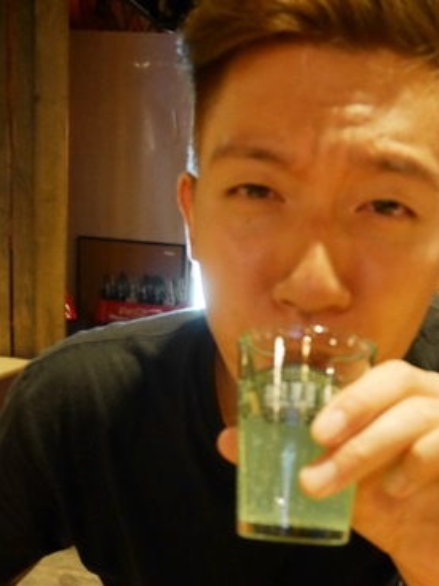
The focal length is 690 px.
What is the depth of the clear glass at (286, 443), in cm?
31.3
